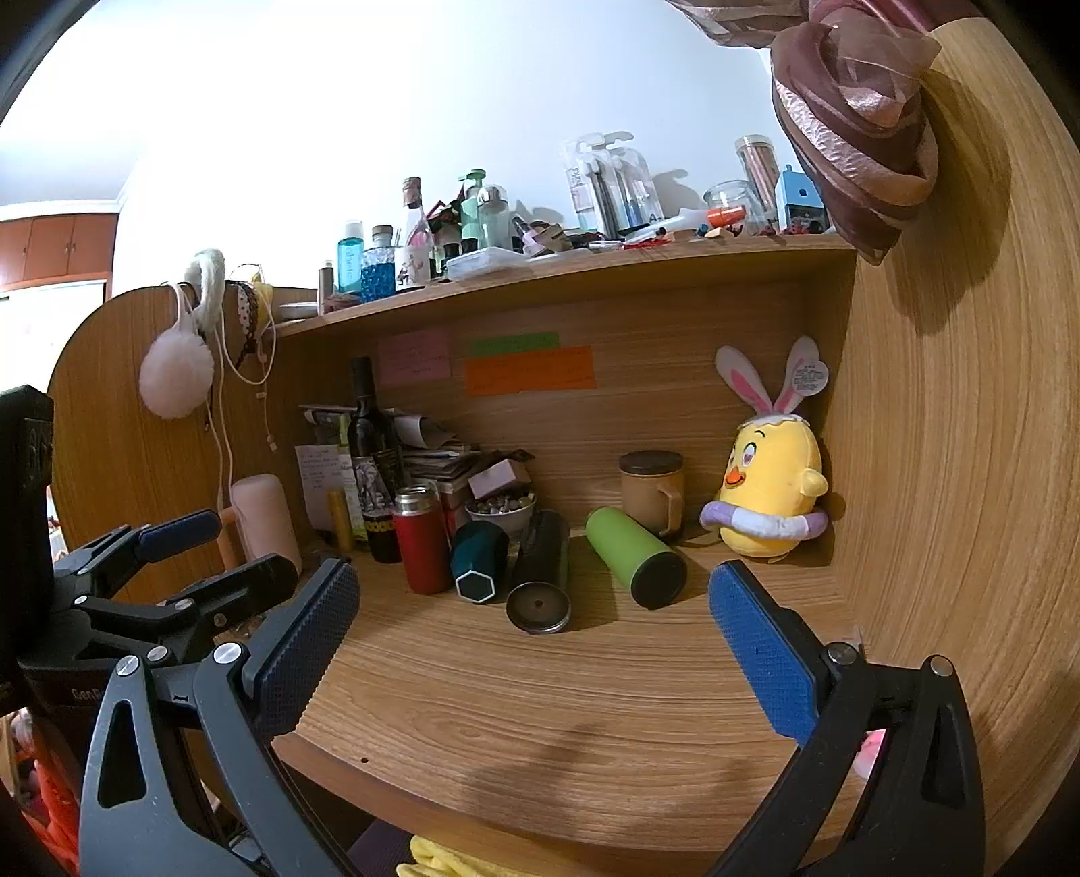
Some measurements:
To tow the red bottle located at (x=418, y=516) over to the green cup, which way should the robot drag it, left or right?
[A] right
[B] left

[A]

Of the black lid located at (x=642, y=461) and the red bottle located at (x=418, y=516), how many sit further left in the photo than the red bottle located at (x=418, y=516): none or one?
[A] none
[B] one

[A]

